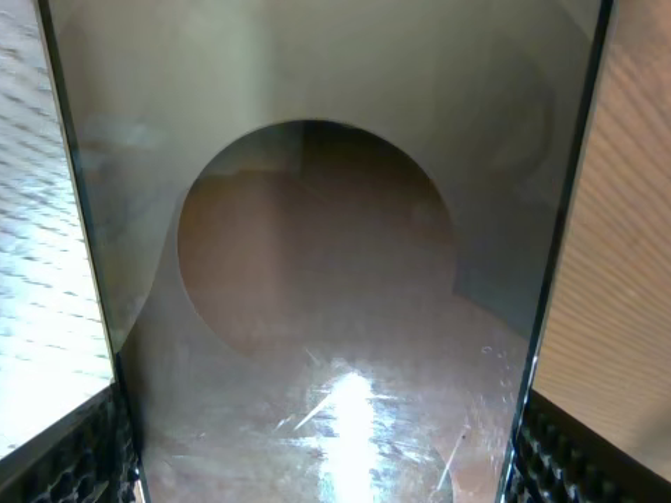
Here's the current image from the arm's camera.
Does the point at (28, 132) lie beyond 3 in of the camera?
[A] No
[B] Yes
B

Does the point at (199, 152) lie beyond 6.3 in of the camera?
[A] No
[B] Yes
A

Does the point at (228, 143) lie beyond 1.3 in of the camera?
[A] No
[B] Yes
B

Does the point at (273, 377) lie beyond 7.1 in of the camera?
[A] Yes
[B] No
B

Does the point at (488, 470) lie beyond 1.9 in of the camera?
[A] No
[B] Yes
B

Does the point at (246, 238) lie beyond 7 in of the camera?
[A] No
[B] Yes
A

